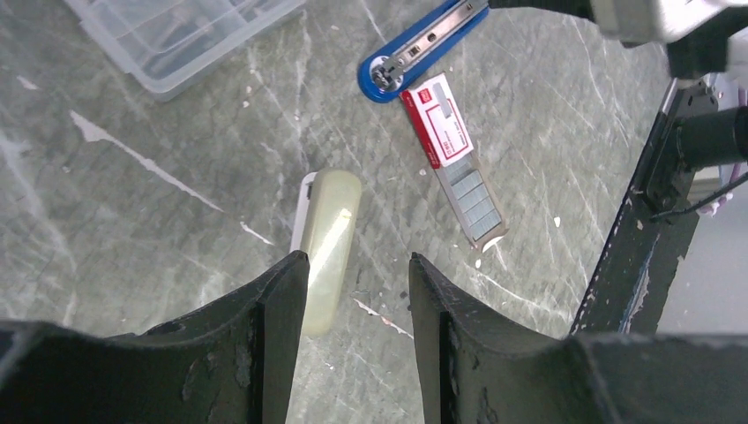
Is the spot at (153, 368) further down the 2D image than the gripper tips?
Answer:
Yes.
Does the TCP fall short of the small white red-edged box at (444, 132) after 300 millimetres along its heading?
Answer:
no
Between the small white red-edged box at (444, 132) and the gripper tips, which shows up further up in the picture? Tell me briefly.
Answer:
The small white red-edged box at (444, 132) is further up in the picture.
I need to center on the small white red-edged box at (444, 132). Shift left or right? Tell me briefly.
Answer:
Right for the small white red-edged box at (444, 132).
